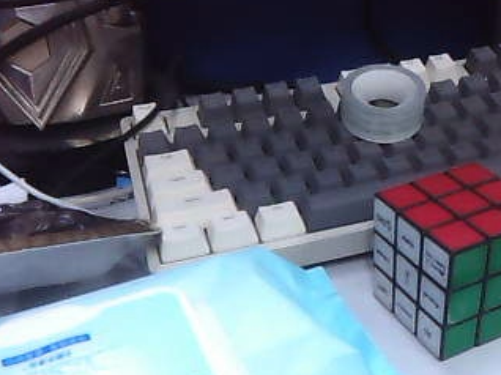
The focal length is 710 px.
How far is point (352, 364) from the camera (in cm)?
23.7
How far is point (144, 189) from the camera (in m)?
0.377
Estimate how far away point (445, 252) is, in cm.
27.8
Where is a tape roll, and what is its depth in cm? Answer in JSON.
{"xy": [380, 93], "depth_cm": 41.0}
